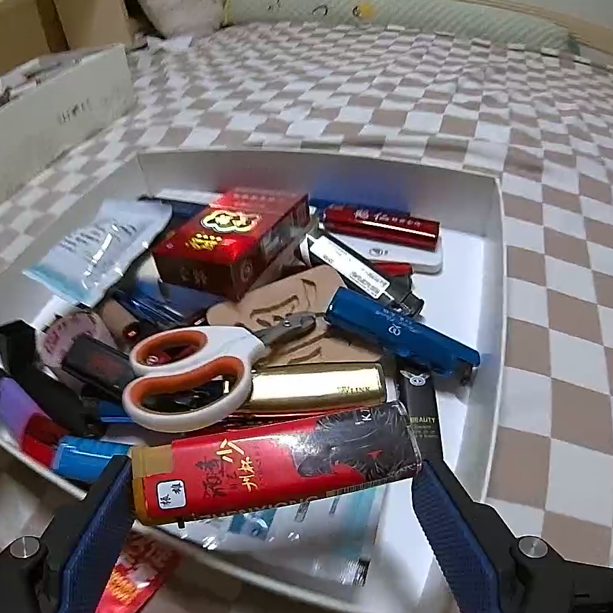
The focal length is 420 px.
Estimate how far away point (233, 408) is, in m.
0.166
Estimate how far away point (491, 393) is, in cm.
15.4
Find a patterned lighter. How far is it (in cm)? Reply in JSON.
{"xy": [275, 469], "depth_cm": 11.1}
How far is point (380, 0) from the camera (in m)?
0.720
